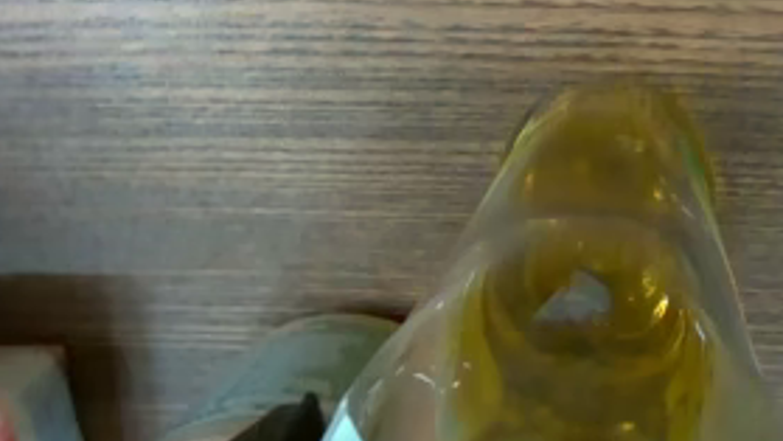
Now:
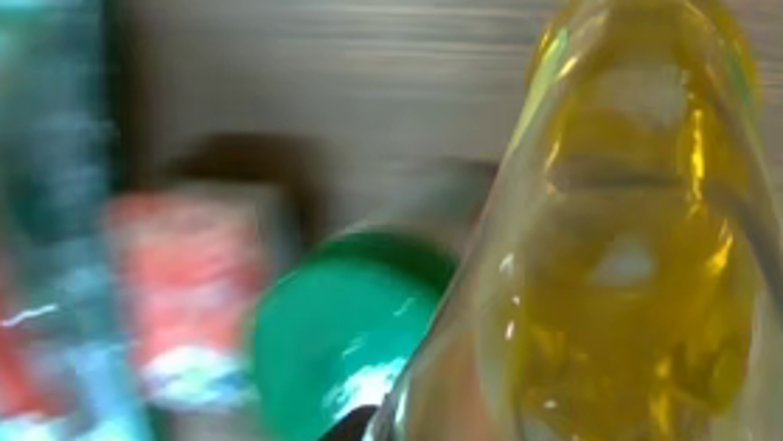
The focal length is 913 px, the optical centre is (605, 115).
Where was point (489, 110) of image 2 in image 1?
[371, 230]
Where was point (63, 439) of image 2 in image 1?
out of view
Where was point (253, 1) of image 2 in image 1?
[0, 83]
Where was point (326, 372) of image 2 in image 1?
out of view
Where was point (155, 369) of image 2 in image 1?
out of view
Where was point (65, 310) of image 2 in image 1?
out of view
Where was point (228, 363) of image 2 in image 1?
out of view
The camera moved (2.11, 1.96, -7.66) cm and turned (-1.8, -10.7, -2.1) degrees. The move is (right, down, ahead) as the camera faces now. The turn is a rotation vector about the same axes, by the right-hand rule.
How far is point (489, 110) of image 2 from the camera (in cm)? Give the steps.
In image 1: (371, 230)
Lens distortion: small
Corrected for the turn = (371, 230) rotated by (1.8, 10.7, 2.1) degrees = (543, 193)
Shift in y = 193 − 110 = 83 px
Pixels from centre = 193 − 115 = 78 px
Depth = (focal length × move down − pixels from centre × move ahead) ÷ shift = (913 × 1.96 − 78 × (-7.66)) ÷ 83 = (1789.48 − (-597.48)) ÷ 83 = 2386.96 ÷ 83 = 28.8 cm
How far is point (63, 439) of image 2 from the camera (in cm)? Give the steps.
In image 1: out of view, so can't triangulate
Estimated depth ≈ 33.3 cm
